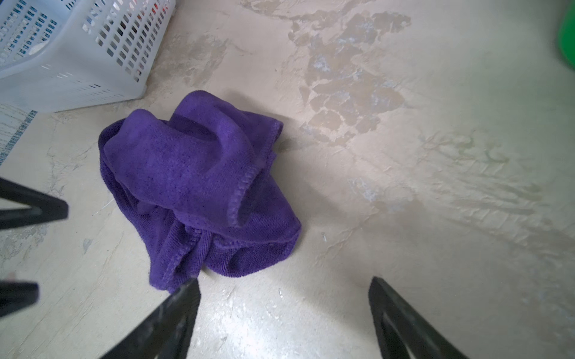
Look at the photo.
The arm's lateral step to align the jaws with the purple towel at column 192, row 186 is 5.3 cm to the left.
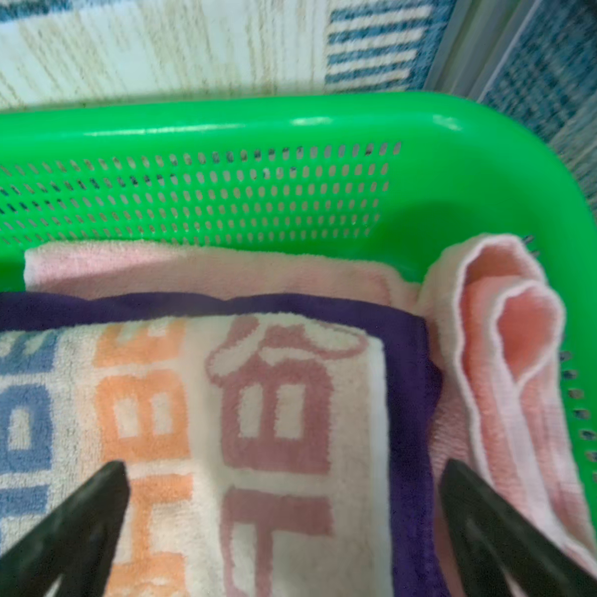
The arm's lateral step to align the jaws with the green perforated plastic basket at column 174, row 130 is 5.0 cm to the left.
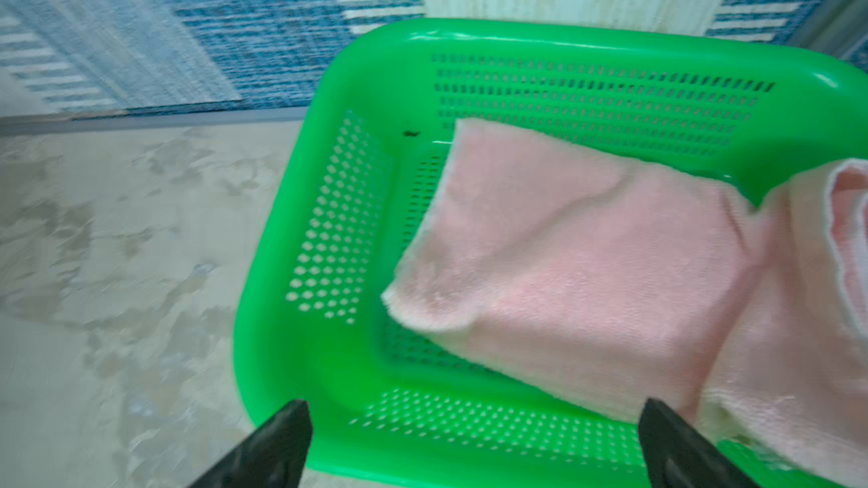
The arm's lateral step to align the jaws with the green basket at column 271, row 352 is 10.2 cm to the left.
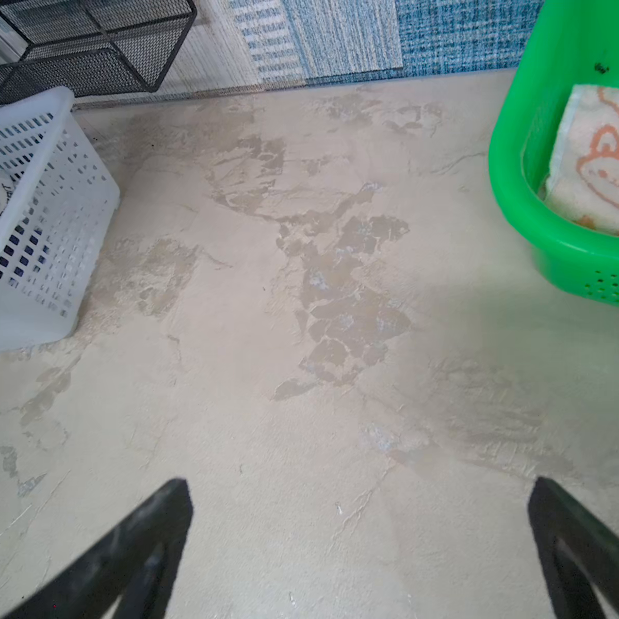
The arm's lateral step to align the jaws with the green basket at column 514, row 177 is 8.0 cm to the right.
